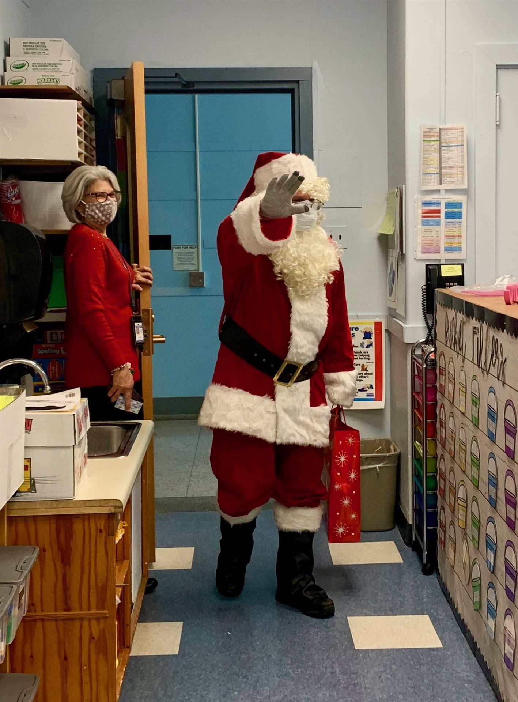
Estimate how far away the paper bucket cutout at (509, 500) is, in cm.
180.7
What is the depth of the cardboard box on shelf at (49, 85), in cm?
286.9
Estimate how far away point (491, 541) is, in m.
1.981
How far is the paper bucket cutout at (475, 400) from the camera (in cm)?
214.1
